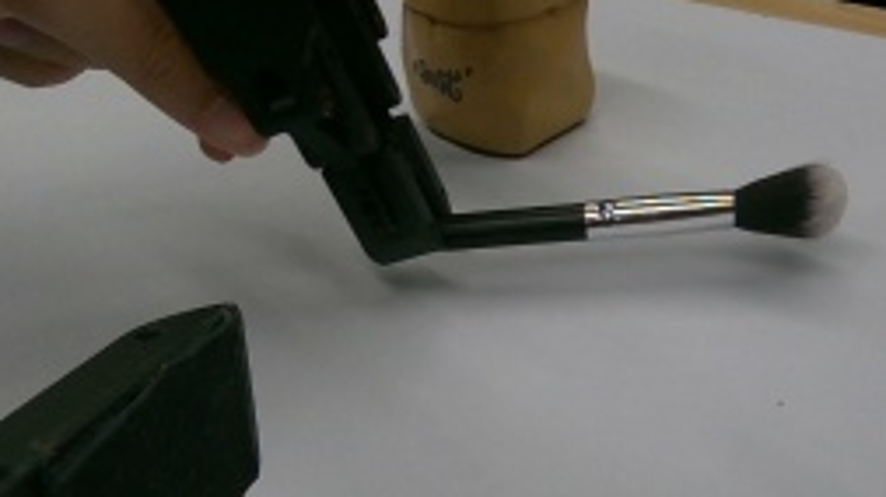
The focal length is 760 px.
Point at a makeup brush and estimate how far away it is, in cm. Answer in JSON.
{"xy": [789, 204], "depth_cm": 24.1}
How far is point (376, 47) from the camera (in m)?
0.23
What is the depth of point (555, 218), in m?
0.24
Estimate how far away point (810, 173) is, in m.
0.24
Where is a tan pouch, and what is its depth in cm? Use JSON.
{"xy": [499, 64], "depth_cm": 29.7}
